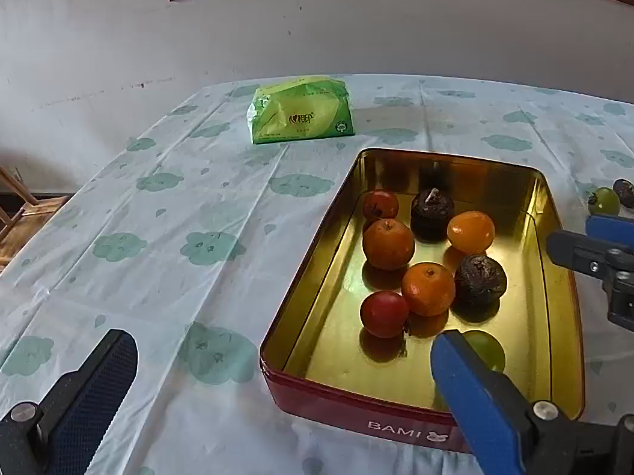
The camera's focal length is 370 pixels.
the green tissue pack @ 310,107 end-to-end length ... 13.2cm
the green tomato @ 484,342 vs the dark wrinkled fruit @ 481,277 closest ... the green tomato
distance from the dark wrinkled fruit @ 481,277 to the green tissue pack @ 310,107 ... 31.0cm
